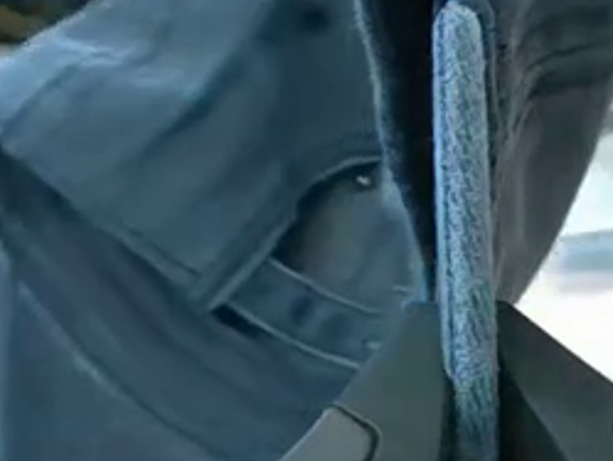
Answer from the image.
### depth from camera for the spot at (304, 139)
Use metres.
~0.196 m.

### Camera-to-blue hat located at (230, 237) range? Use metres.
~0.194 m.

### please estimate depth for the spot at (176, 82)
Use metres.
~0.200 m.

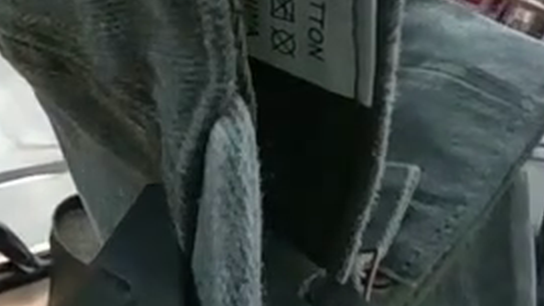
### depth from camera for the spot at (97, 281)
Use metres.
~0.071 m.

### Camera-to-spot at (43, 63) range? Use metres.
~0.107 m.

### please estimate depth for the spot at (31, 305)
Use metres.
~0.581 m.

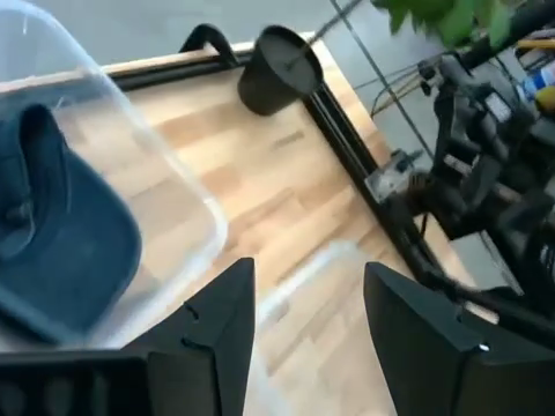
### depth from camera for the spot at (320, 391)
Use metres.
~0.495 m.

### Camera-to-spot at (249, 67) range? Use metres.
~0.579 m.

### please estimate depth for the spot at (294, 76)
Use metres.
~0.563 m.

